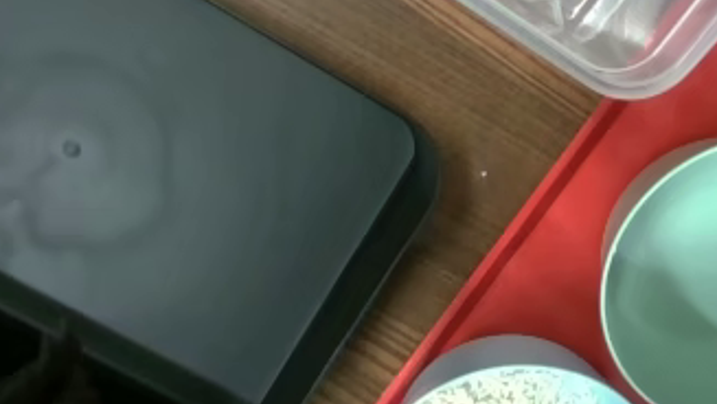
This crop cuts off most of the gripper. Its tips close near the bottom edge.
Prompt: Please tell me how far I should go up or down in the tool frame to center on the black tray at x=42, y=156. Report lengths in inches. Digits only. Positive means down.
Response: 2.5

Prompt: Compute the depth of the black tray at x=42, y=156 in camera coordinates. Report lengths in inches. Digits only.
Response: 11.7

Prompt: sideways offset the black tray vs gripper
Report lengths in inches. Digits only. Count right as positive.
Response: -6.5

